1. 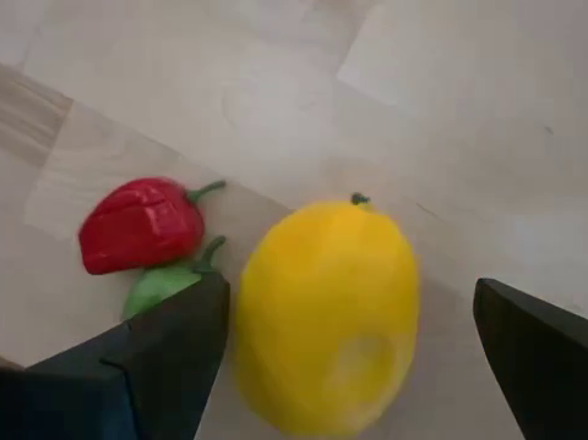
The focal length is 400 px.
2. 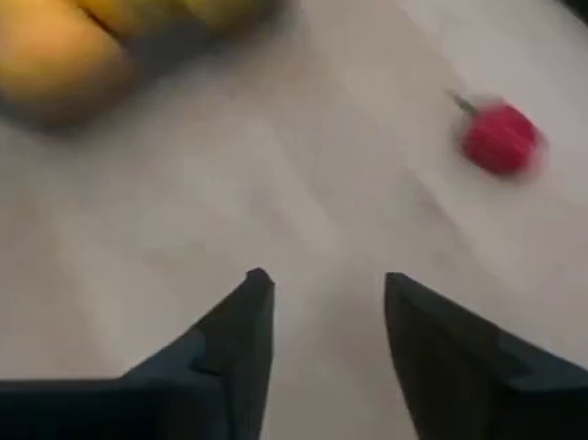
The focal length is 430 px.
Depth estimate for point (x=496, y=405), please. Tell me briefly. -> About 0.061 metres from the camera.
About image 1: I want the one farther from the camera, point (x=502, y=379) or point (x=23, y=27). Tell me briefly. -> Point (x=23, y=27) is deeper.
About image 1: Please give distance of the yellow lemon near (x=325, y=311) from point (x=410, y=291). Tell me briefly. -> They're about 0.027 metres apart.
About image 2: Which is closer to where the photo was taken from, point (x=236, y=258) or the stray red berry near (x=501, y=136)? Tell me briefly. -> The nearer one is the stray red berry near (x=501, y=136).
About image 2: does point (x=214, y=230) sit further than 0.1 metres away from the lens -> Yes
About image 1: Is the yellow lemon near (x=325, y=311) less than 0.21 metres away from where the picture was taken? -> Yes
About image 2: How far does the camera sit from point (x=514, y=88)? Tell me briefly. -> I'd say 0.217 metres.
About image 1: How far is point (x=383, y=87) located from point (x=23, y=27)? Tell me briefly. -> Around 0.124 metres.
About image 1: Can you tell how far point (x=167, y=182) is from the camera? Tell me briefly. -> Somewhere near 0.131 metres.
